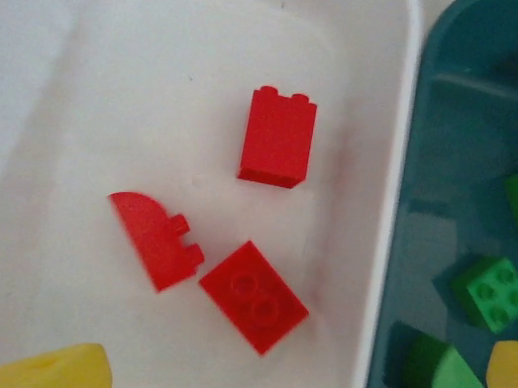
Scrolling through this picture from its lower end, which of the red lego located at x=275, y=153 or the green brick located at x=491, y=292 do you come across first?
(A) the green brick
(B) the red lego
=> (A)
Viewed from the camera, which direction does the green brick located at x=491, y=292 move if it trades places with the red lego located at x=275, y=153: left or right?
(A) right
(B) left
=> (B)
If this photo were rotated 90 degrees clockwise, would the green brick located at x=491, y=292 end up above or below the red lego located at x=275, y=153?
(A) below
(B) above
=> (A)
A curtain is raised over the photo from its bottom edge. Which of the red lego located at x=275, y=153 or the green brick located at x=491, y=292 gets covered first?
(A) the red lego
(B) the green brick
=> (B)
